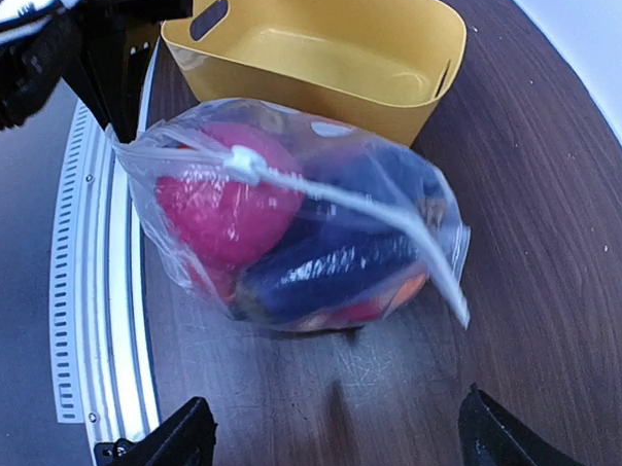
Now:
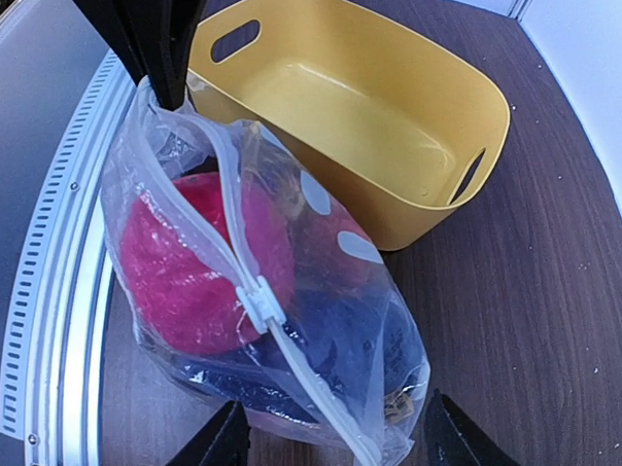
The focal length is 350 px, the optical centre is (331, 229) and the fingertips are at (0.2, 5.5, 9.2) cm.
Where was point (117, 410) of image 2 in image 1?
[169, 364]
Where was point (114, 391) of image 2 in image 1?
[163, 346]
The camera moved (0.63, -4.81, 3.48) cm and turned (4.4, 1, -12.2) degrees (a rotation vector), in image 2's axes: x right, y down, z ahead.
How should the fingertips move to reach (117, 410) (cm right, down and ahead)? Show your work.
Match in image 1: (169, 364)
Lens distortion: too large to triangulate
Depth by eye ≈ 24.1 cm
Right of the camera ≈ -19.0 cm
Down from the camera ≈ 16.1 cm
From the fingertips = (right, down, depth) - fingertips = (-19.0, 16.1, 24.1) - (0.2, 5.5, 9.2) = (-19.2, 10.6, 14.9) cm
Between the fingers? no
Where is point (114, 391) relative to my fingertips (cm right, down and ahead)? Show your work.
Match in image 1: (163, 346)
Lens distortion: too large to triangulate
Depth by eye ≈ 24.8 cm
Right of the camera ≈ -19.4 cm
Down from the camera ≈ 14.5 cm
From the fingertips = (right, down, depth) - fingertips = (-19.4, 14.5, 24.8) - (0.2, 5.5, 9.2) = (-19.6, 9.0, 15.6) cm
Between the fingers? no
